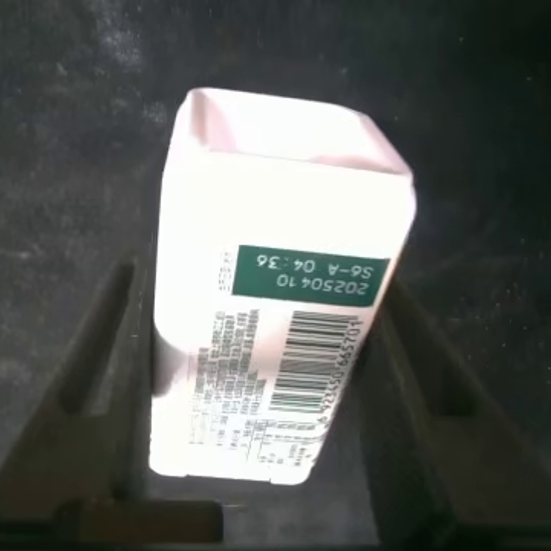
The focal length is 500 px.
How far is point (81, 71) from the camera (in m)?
0.101
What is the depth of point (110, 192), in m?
0.118
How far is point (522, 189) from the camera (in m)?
0.112
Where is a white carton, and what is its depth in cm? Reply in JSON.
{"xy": [290, 204], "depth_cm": 8.7}
